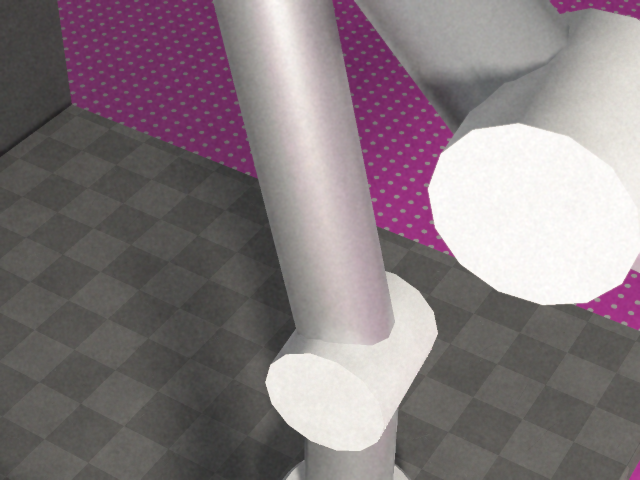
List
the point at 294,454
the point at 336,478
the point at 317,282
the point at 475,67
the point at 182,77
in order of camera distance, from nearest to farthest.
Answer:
the point at 475,67, the point at 317,282, the point at 336,478, the point at 294,454, the point at 182,77

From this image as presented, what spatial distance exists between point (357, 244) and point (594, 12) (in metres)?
0.29

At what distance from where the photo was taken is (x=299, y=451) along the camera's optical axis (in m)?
1.07

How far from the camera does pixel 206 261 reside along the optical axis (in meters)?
1.25

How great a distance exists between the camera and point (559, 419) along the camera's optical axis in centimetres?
110.3

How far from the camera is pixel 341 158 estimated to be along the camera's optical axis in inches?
30.09

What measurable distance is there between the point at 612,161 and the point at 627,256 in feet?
0.14

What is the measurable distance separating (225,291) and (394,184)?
52.29 inches

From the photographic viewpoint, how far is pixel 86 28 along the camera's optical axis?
2949mm

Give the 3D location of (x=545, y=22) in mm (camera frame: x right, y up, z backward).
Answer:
(93, 89, -528)

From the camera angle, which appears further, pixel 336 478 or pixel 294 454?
pixel 294 454

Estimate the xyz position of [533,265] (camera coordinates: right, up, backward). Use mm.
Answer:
(87, -10, -520)

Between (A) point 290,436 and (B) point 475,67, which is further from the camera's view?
(A) point 290,436

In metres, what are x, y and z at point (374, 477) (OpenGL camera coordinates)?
(0.039, -0.171, -0.926)

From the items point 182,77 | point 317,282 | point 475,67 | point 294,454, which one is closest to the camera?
point 475,67

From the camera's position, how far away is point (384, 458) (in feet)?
3.02

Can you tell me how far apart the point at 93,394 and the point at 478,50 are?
0.69m

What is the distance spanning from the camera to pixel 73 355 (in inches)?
45.50

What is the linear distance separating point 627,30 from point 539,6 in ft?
0.12

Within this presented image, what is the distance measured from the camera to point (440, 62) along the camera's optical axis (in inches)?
21.04

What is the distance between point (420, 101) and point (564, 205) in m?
2.26

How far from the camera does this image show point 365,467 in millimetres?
913

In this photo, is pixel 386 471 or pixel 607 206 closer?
pixel 607 206
